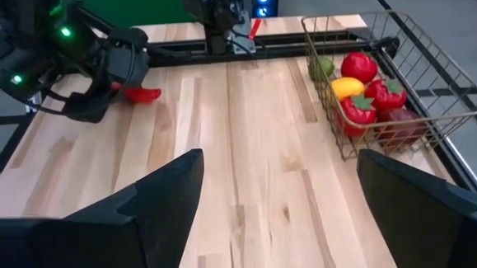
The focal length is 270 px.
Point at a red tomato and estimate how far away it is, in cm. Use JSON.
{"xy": [385, 91], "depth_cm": 47.1}
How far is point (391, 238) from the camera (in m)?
0.086
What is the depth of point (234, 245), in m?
0.362
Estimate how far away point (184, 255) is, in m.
0.353
